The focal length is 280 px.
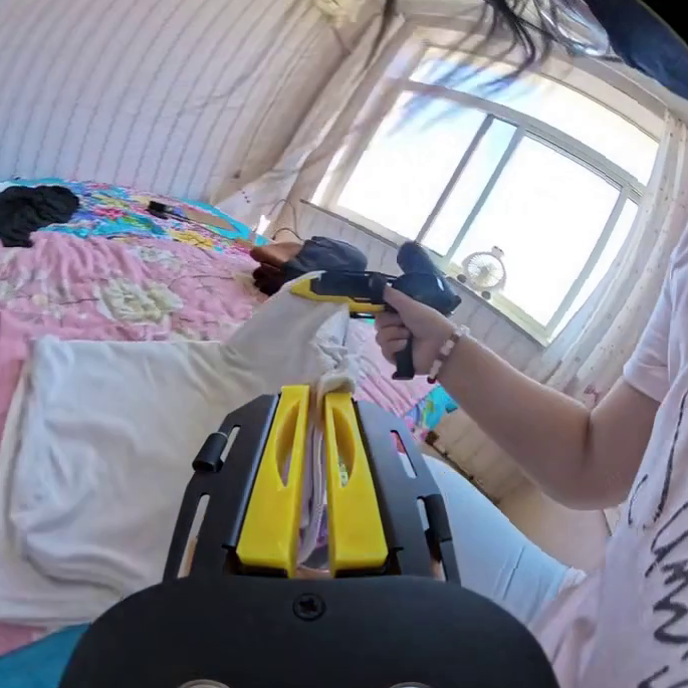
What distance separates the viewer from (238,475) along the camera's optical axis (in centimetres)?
7.2

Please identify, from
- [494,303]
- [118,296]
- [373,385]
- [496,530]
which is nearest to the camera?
[496,530]

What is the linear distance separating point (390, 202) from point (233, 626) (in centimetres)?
254.9

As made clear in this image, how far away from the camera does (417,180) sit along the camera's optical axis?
6.838 feet

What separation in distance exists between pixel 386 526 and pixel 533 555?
1.324 ft

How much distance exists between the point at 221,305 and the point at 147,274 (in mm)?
220

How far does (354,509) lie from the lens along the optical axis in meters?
0.066

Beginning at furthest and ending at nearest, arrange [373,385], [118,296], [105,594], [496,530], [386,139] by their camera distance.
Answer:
[386,139]
[373,385]
[118,296]
[496,530]
[105,594]

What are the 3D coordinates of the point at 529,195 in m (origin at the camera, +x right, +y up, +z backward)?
(1.334, 1.102, -1.665)

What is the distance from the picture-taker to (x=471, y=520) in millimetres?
341

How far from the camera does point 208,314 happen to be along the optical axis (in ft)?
1.955

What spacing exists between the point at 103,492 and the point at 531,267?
7.471ft

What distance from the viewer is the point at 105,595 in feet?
0.374

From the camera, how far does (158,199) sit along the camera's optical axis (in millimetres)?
1514

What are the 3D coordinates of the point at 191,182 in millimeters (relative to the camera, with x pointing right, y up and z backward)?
(-1188, 1351, -1900)

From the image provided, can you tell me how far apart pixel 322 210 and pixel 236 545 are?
2577mm

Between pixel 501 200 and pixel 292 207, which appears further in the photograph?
pixel 292 207

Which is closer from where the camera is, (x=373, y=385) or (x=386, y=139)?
(x=373, y=385)

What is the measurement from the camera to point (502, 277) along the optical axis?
5.523 ft

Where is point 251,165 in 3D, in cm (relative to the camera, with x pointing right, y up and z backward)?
(-77.0, 159.8, -216.3)

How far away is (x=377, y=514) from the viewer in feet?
0.215

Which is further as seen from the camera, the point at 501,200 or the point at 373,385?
the point at 501,200

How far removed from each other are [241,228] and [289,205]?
819 mm
